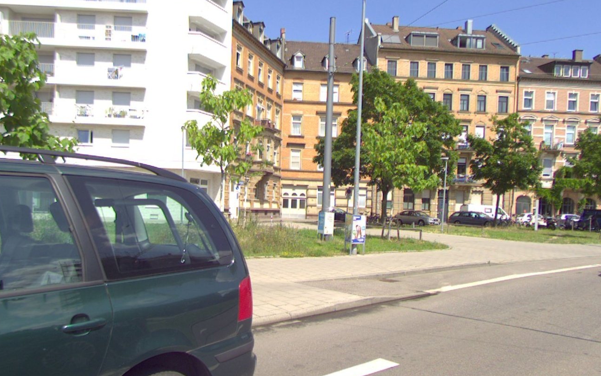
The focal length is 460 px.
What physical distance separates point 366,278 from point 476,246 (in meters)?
11.4

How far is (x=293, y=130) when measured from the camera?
51810 mm

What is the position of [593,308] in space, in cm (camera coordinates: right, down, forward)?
(489, 197, 826)

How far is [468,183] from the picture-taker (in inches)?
2131

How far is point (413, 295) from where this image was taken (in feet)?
29.6

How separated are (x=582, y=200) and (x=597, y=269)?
47.1 m

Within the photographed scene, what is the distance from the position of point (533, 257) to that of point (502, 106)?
145ft

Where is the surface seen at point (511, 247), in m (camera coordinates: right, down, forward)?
(9.01, 2.53, 20.93)

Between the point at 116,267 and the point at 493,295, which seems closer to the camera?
the point at 116,267

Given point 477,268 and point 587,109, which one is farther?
point 587,109

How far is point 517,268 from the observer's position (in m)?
14.3

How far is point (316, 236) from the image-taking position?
20817 mm

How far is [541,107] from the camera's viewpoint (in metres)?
55.6

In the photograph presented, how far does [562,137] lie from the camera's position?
183 feet

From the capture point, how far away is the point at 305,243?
17115 millimetres

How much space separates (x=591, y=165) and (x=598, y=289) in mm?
33221

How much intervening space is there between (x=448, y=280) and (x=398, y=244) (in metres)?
7.49

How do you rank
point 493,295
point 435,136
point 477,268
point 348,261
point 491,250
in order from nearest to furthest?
point 493,295 < point 348,261 < point 477,268 < point 491,250 < point 435,136

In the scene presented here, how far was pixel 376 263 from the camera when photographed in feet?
42.6

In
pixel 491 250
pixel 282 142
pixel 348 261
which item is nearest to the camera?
pixel 348 261

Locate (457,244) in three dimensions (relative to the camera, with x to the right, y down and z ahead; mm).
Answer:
(7068, 2490, 21884)

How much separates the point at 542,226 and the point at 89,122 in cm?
3684

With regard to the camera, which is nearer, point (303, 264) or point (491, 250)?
point (303, 264)
